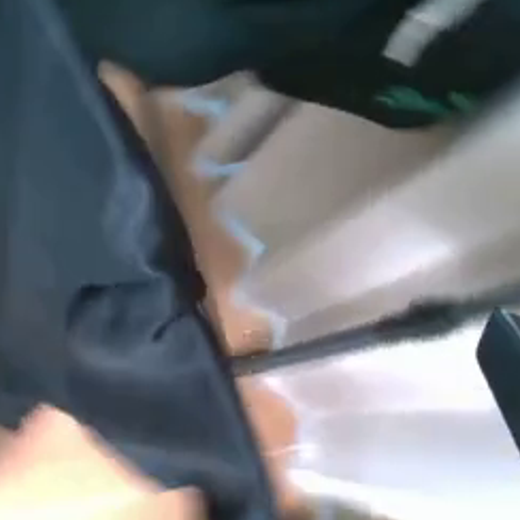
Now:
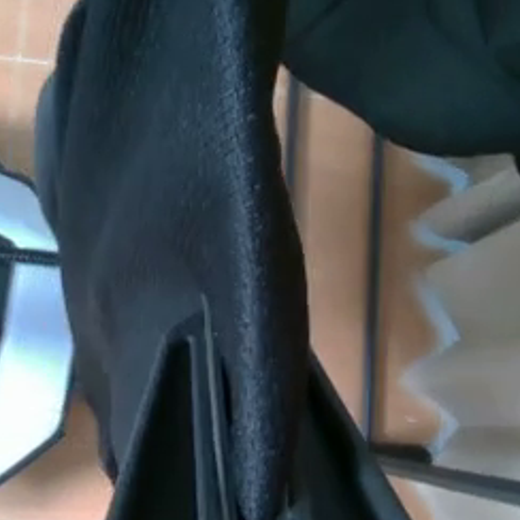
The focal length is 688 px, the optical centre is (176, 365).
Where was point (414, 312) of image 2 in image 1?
[219, 236]
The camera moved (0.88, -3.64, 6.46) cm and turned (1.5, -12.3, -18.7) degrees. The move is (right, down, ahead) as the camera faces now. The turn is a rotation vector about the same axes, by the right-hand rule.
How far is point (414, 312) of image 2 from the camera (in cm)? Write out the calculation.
In image 1: (219, 236)
Lens distortion: small
With the camera's turn undone = (219, 236) rotated by (-1.5, 12.3, 18.7) degrees = (407, 295)
Disparity in y = 295 - 312 = -17 px
Pixels from centre = 295 - 365 = -70 px
Depth = (focal length * move down - pixels from centre * move ahead) / disparity = (688 * (-3.64) - (-70) * 6.46) / (-17) = (-2504.32 - (-452.2)) / (-17) = -2052.12 / (-17) = 120.7 cm
